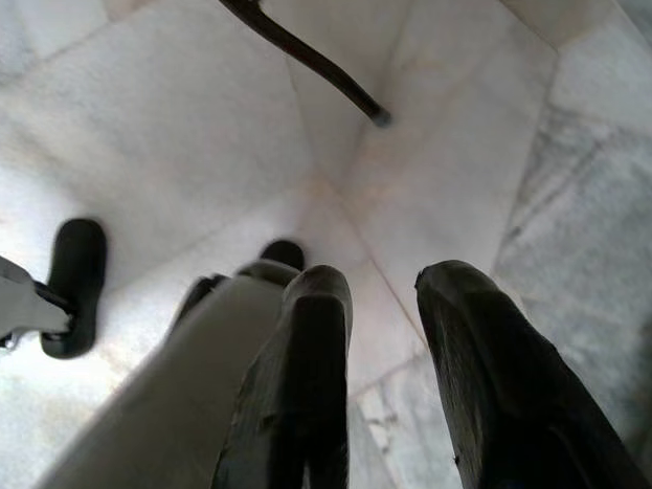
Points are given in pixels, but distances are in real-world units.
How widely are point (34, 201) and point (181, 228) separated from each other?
0.685 ft

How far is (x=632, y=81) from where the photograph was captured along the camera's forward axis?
0.653 metres

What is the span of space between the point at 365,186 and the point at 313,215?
88mm

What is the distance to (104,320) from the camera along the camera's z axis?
0.612 metres

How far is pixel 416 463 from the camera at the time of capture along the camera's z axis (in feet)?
2.175

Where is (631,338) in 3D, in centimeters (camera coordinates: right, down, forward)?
(49.6, 15.3, 68.3)

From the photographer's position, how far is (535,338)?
0.220 ft

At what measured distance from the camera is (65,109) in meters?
0.591

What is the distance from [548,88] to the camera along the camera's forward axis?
639 mm

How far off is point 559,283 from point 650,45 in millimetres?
398

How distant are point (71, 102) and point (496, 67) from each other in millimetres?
626

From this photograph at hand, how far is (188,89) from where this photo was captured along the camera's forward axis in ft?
1.962

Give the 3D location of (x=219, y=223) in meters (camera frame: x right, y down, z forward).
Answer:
(-0.158, -0.031, 0.618)

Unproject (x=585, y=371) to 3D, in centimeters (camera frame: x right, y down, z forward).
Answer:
(41.9, 20.4, 68.0)

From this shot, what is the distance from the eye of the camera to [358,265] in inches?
24.97

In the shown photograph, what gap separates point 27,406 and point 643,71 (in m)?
1.069

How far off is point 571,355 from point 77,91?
2.797ft

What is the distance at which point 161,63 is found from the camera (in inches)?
23.35
